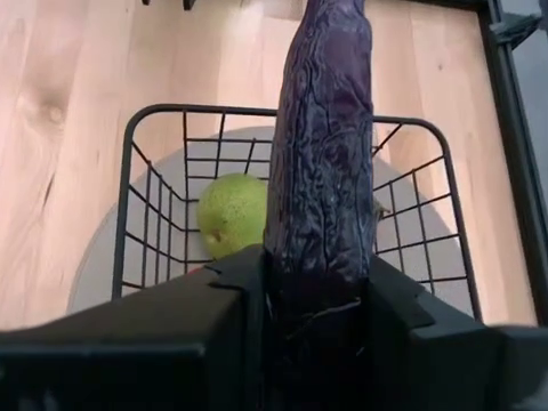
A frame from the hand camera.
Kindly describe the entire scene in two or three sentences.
The view looks down on a black wire basket resting over a pale round surface, with light wood-grained boards around it. A dark gripper at the bottom of the image holds a long, glossy, dark purple item resembling an eggplant. A yellowish-green round fruit and a partly hidden red item are visible in the basket.
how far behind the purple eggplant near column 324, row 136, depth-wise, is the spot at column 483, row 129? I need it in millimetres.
Approximately 351 mm.
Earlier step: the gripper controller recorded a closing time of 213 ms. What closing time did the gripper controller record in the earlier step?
The recorded closing time was 213 ms.
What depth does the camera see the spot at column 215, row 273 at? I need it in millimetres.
That's 74 mm.
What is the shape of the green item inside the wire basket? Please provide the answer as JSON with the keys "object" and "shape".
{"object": "green item", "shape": "round"}
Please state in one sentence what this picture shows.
A gripper holds a long, dark purple object resembling an eggplant above a black wire basket that contains a green, round fruit.
